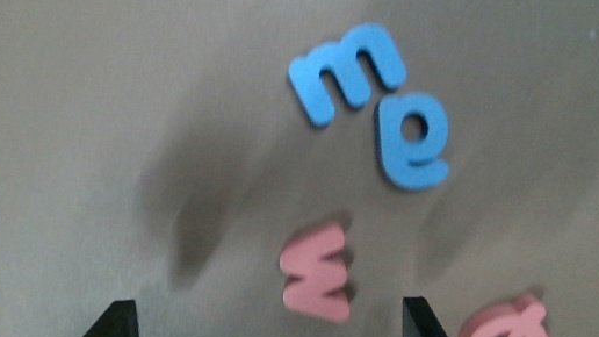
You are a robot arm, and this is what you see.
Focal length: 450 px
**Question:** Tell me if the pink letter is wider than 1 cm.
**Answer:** yes

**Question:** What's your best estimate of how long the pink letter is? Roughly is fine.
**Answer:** Somewhere around 3 cm.

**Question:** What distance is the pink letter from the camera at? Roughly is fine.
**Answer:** That's 17 cm.

